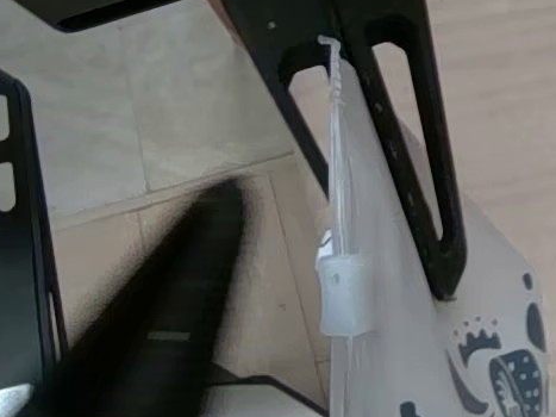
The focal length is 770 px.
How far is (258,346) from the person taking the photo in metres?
1.138

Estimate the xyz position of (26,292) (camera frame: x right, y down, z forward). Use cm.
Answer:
(-15.1, 5.2, 51.1)

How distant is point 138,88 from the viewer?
137.5 cm

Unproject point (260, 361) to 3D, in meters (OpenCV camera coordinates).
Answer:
(-0.021, 0.219, 1.130)

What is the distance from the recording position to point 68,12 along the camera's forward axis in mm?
174

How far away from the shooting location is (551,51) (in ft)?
1.010

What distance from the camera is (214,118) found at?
1.308 meters

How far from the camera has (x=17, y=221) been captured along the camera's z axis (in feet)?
1.751

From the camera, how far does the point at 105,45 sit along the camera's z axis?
1433mm

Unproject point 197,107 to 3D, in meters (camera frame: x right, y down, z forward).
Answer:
(-0.126, -0.169, 1.327)

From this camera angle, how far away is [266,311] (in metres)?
1.154

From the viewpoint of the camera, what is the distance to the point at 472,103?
1.014 ft
